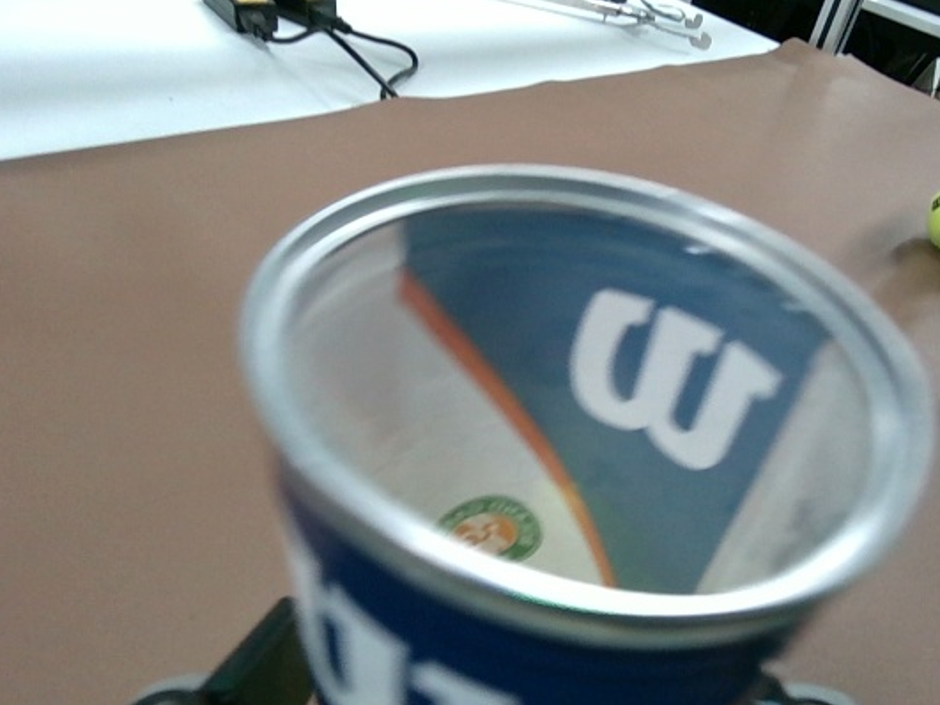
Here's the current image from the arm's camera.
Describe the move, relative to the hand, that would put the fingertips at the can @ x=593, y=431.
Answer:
Approximately 2.0 cm right, 5.2 cm up and 0.3 cm forward.
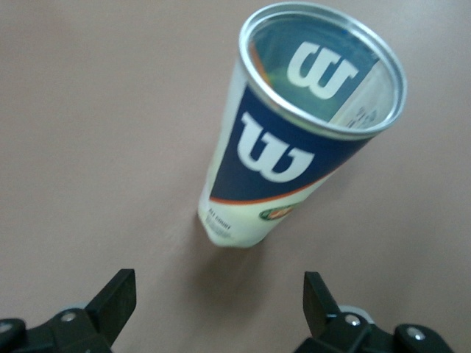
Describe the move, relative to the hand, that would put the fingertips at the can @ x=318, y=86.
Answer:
Approximately 5.8 cm right, 11.7 cm up and 1.5 cm forward.
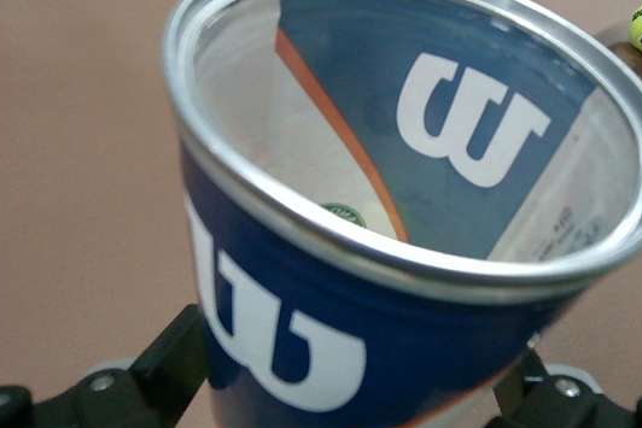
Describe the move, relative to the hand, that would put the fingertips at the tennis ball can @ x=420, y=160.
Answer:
Approximately 2.4 cm right, 6.2 cm up and 0.2 cm back.
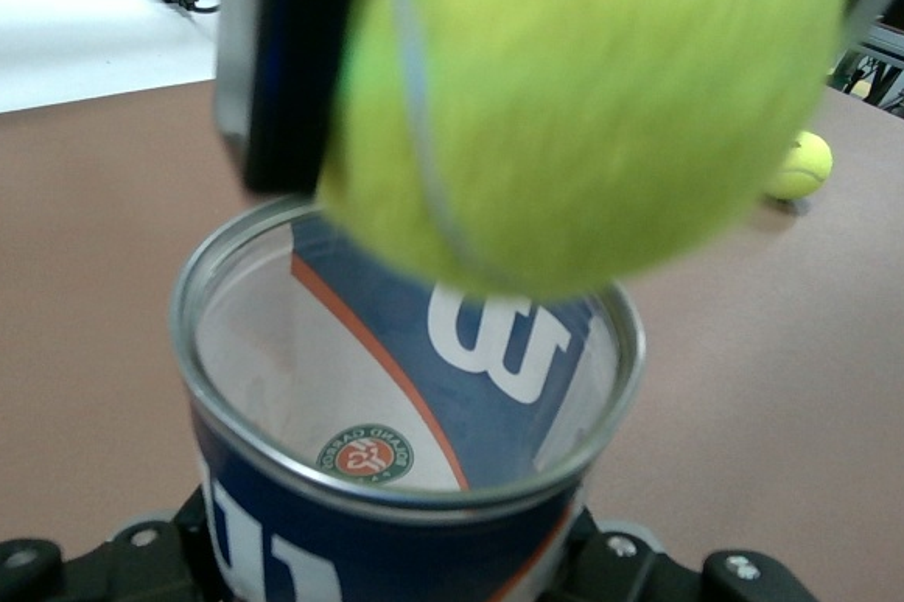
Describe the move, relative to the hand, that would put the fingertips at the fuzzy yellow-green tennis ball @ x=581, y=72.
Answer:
Approximately 2.6 cm right, 9.2 cm up and 9.4 cm back.
